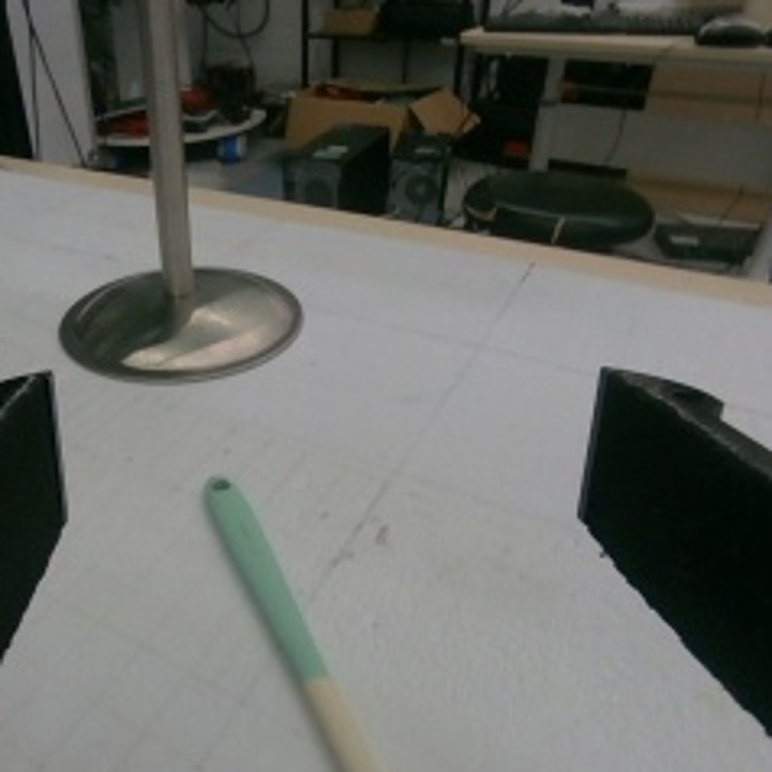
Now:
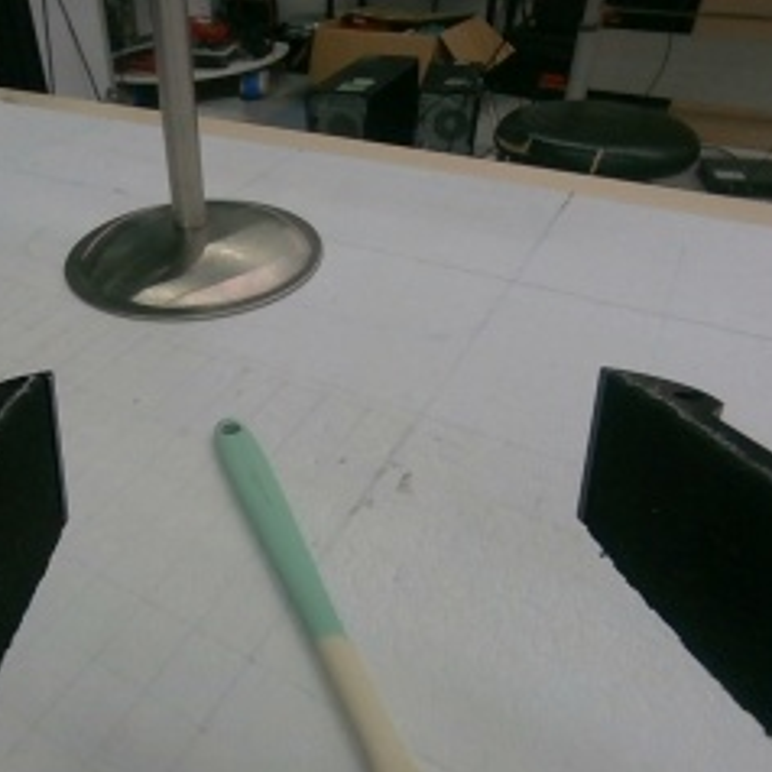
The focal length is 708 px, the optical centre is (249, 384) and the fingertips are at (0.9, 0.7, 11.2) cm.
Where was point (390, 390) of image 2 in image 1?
[367, 450]
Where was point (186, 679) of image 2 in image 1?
[182, 721]
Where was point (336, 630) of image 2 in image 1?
[322, 672]
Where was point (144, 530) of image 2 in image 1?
[140, 581]
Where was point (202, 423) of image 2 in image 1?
[193, 480]
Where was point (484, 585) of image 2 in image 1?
[456, 630]
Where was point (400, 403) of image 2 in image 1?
[377, 462]
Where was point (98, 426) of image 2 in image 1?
[95, 483]
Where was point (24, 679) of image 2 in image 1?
[29, 723]
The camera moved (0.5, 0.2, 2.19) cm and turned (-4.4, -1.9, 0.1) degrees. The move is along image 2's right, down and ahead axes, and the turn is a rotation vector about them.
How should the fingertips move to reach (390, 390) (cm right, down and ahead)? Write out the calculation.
Same point in image 1: (367, 450)
Lens distortion: small
Corrected for the turn = (367, 450) rotated by (4.4, 1.9, -0.1) degrees = (391, 395)
Shift in y = 395 - 390 = 5 px, too small to triangulate
Estimated depth ≈ 30.1 cm
Right of the camera = (x - centre x) × depth / focal length = (390 - 249) × 30.1 / 708 = 6.0 cm
Down from the camera = (y - centre y) × depth / focal length = (390 - 384) × 30.1 / 708 = 0.3 cm
From the fingertips = (right, down, depth) - fingertips = (6.0, 0.3, 30.1) - (0.9, 0.7, 11.2) = (5.1, -0.4, 18.9) cm
Between the fingers? no
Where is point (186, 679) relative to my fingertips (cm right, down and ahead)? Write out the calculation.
Same point in image 1: (182, 721)
Lens distortion: small
Corrected for the turn = (182, 721) rotated by (4.4, 1.9, -0.1) degrees = (208, 656)
Shift in y = 656 - 679 = -23 px
Pixels from centre = 656 - 384 = 272 px
Depth = (focal length × move down - pixels from centre × move ahead) / shift = (708 × 0.2 - 272 × 2.19) / (-23) = (141.6 - 595.68) / (-23) = -454.08 / (-23) = 19.7 cm
Right of the camera = (x - centre x) × depth / focal length = (186 - 249) × 19.7 / 708 = -1.8 cm
Down from the camera = (y - centre y) × depth / focal length = (679 - 384) × 19.7 / 708 = 8.2 cm
From the fingertips = (right, down, depth) - fingertips = (-1.8, 8.2, 19.7) - (0.9, 0.7, 11.2) = (-2.7, 7.5, 8.5) cm
Between the fingers? no
